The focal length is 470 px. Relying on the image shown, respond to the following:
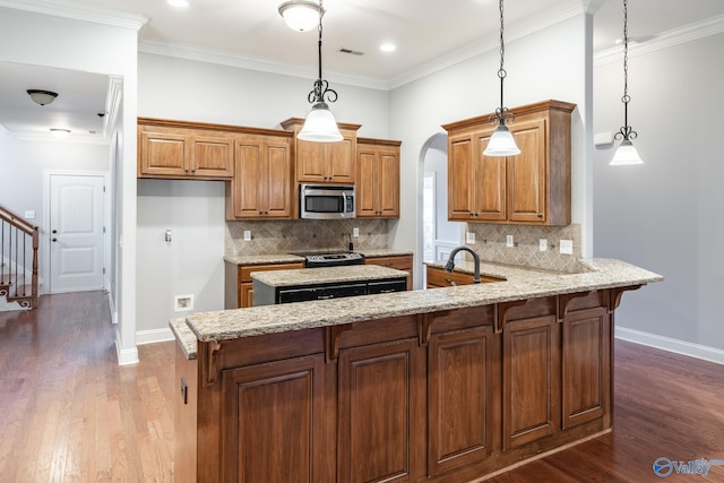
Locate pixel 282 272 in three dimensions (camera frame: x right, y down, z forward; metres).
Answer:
(-0.72, 0.28, 4.20)

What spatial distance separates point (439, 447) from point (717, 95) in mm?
4224

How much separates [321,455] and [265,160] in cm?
379

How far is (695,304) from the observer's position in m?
4.50

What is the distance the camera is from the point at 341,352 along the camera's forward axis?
2.01 m

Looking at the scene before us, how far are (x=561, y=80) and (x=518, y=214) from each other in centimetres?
121

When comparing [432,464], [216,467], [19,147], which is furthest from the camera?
[19,147]

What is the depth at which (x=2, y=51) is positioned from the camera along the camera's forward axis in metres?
3.76

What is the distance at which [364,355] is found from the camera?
2.06 meters

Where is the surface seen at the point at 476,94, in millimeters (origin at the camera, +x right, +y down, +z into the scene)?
(1214, -1554, 4918)

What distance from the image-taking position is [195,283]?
517cm

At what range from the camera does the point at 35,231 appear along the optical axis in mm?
6938

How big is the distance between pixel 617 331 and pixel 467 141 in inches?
109

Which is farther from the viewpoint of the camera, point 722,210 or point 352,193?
point 352,193

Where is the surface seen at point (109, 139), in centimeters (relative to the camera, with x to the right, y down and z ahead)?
(-444, -179, 816)

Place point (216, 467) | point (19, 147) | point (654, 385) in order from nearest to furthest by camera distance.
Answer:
point (216, 467) → point (654, 385) → point (19, 147)

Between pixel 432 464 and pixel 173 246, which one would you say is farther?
pixel 173 246

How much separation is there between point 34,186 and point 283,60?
5.42m

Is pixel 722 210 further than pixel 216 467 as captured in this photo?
Yes

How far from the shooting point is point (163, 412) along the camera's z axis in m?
3.27

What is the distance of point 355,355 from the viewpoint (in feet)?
6.68

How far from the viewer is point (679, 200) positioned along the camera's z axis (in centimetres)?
460

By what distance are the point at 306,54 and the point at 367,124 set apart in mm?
1327
